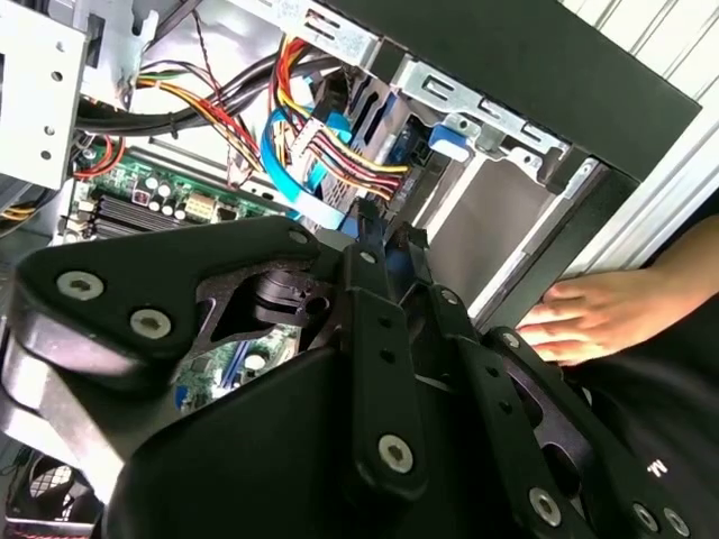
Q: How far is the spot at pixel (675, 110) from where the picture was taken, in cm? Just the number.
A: 17.8
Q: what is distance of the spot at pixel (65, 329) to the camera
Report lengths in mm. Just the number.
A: 62
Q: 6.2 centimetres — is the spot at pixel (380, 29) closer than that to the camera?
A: no
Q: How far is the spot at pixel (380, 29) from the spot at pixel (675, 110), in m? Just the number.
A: 0.126
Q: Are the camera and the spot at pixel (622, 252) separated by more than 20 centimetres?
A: yes
